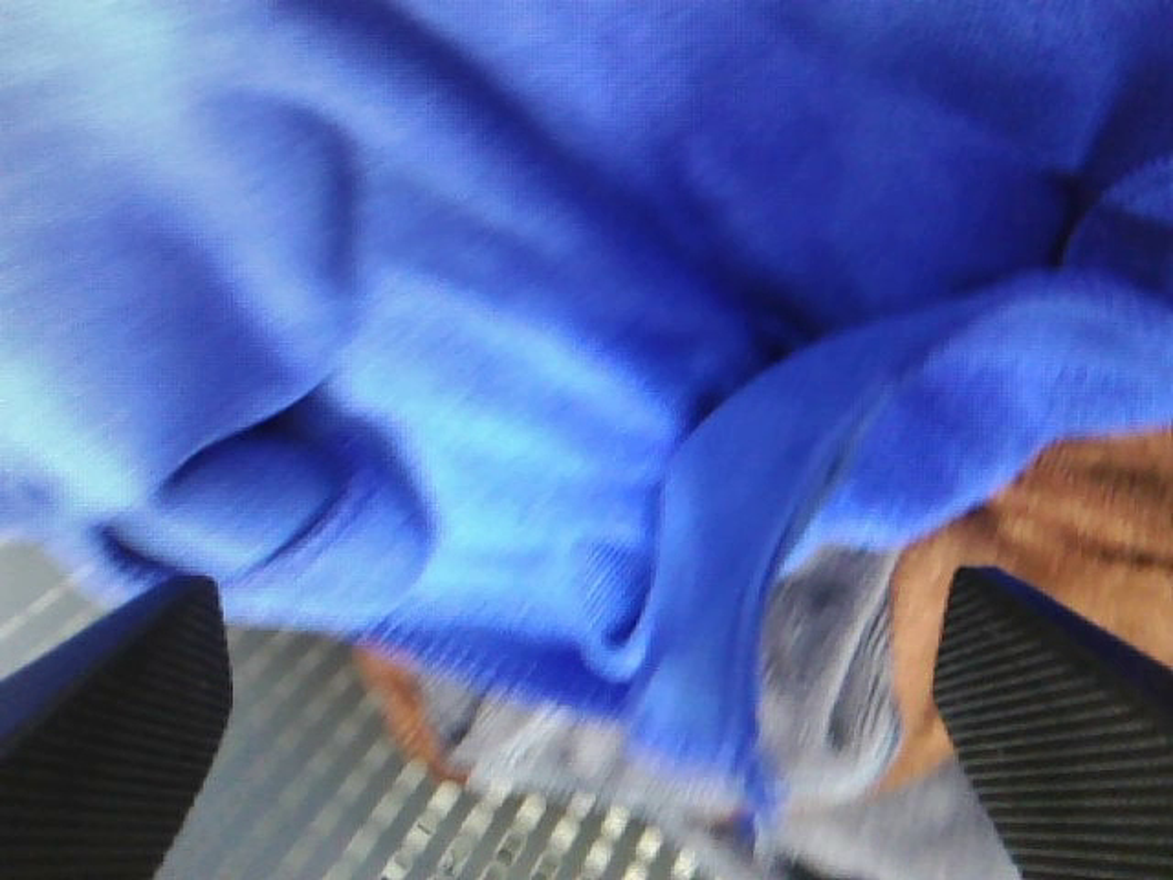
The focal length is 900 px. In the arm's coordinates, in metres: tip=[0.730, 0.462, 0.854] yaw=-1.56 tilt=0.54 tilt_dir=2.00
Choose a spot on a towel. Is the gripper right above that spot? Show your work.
Towel: at (552, 310)
Going straight down, the gripper lands at: (649, 543)
Error right in the picture ~ -0.030 m
Error up in the picture ~ 0.022 m
Picture right, in the arm's axes = (cos(yaw), sin(yaw)) = (cos(-1.56), sin(-1.56)) = (0.011, -1.000)
Picture up, in the arm's axes = (-sin(yaw), cos(yaw)) = (1.000, 0.011)
Move = error right * picture right + error up * picture up = -0.030 * (0.011, -1.000) + 0.022 * (1.000, 0.011) = (0.022, 0.030) m
Goal = tip + move = (0.730, 0.462) + (0.022, 0.030) = (0.752, 0.492) m
Distance to move = sqrt(0.022**2 + 0.030**2) = 0.037 m
Lined up (within 0.02 m)? 0.037 >= 0.02, so no
